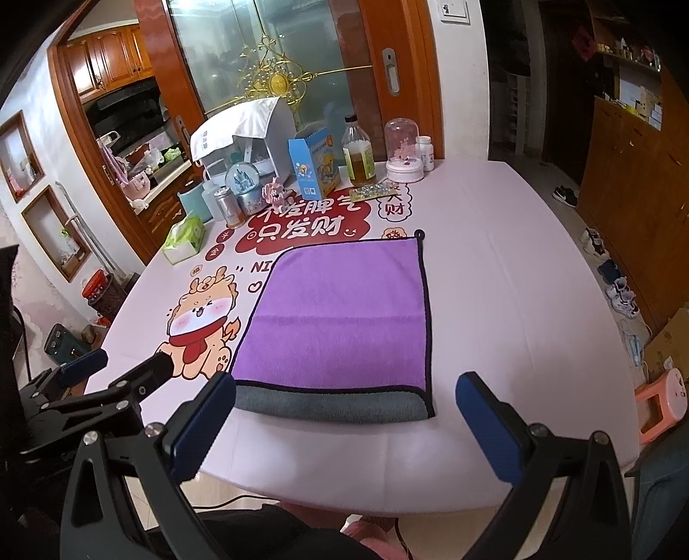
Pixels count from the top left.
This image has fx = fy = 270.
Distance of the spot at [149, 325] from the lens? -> around 48.6 centimeters
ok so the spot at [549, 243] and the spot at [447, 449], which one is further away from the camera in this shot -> the spot at [549, 243]
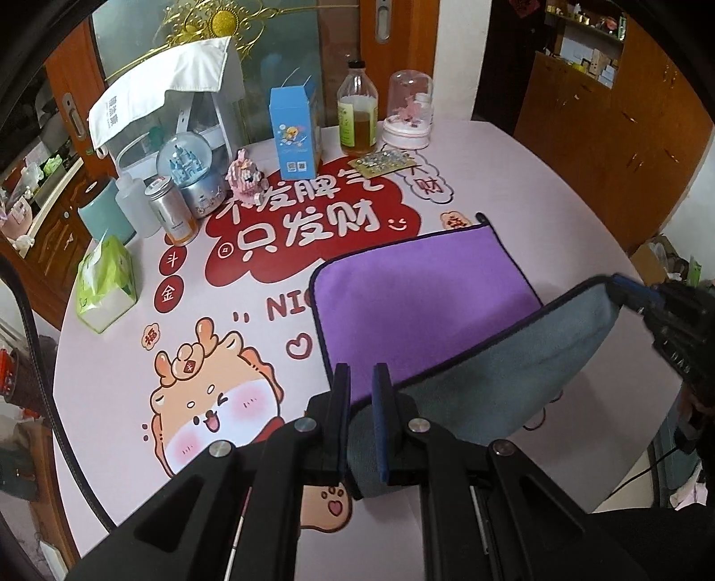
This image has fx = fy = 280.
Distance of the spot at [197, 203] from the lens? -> around 37.1 centimeters
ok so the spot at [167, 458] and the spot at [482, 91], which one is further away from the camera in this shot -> the spot at [482, 91]
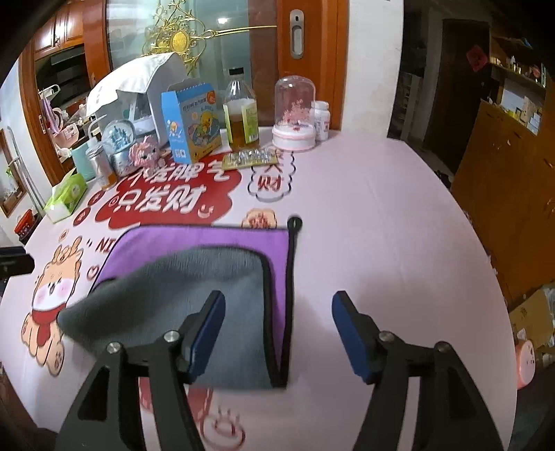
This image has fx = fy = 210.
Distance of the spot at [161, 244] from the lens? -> around 27.3 centimeters
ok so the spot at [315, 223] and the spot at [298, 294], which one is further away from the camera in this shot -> the spot at [315, 223]
